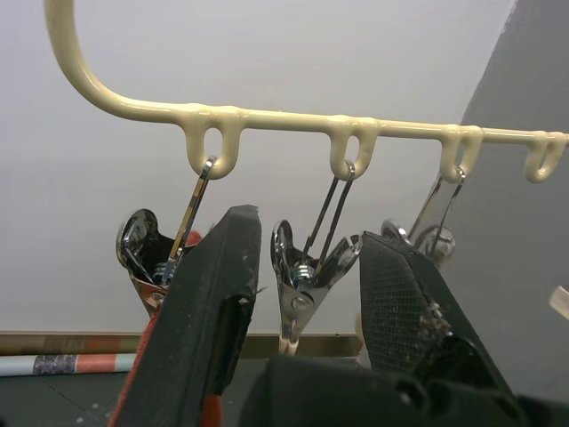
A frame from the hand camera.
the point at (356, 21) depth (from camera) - 657 millimeters
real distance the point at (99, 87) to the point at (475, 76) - 865 millimeters
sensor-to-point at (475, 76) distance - 771 millimeters
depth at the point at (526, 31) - 703 millimeters
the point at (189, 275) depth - 69 millimeters
